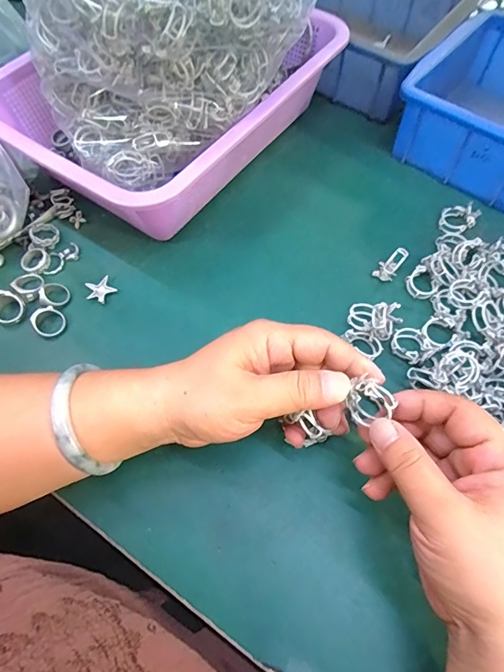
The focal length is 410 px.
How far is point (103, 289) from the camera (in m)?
0.34
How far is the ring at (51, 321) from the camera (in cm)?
32.8
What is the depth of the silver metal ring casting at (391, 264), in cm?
34.5
